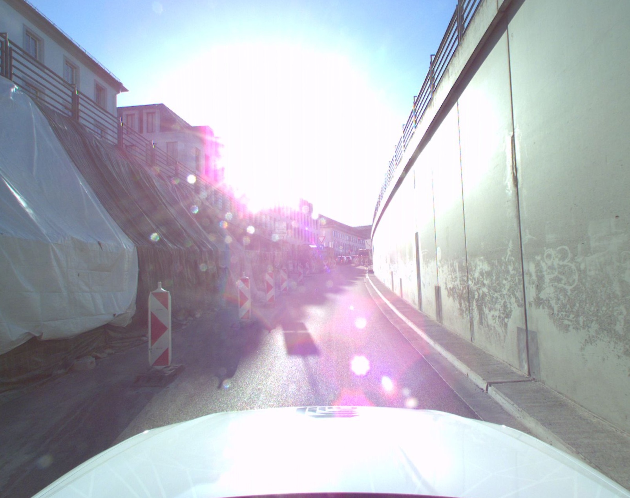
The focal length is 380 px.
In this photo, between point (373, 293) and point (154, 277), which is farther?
point (373, 293)

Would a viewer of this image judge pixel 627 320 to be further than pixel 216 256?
No

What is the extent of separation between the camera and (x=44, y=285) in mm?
5168

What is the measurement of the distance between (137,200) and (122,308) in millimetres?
4690

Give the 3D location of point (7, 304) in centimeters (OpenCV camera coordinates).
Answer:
(-372, 67, 466)

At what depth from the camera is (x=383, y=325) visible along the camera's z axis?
8893mm

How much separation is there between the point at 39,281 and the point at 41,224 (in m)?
0.91

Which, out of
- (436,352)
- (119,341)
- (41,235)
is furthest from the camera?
(119,341)

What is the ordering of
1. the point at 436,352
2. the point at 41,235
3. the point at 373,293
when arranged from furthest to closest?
the point at 373,293 > the point at 436,352 > the point at 41,235

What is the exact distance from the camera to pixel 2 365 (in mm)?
4607

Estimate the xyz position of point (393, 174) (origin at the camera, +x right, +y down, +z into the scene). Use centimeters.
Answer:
(289, -268, 1406)

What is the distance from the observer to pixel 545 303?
13.5ft

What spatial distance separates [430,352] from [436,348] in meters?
0.14

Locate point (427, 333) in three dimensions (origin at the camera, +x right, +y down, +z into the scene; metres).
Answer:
(2.22, 1.64, 7.40)

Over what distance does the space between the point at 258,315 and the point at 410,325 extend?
439 cm

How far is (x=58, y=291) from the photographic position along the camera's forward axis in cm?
536

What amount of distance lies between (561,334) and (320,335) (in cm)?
478

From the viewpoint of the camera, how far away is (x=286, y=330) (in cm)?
854

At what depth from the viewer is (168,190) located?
1314 cm

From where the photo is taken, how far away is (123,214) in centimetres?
863

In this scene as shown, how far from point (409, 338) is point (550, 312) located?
145 inches

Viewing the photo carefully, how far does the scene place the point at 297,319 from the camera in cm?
1002

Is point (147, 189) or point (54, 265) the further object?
point (147, 189)
